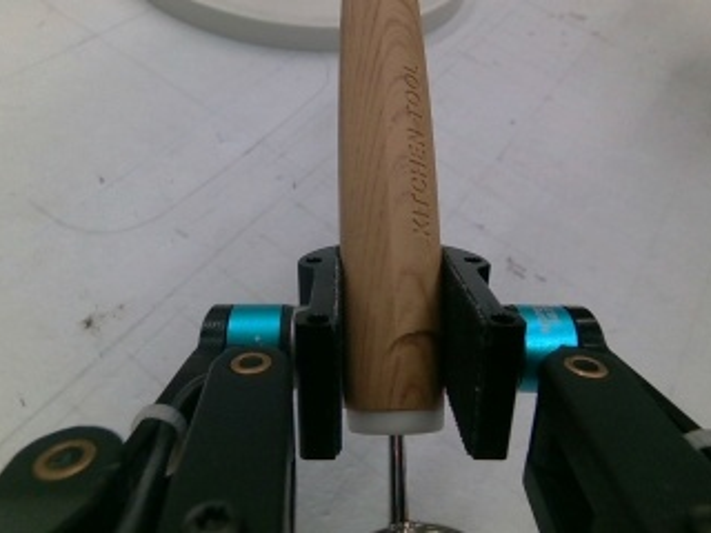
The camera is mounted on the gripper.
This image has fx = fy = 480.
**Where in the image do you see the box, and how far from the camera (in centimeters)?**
not visible

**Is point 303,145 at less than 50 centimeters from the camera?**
yes

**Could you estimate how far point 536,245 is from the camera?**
19.2 centimeters

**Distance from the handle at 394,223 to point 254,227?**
10.1 centimeters

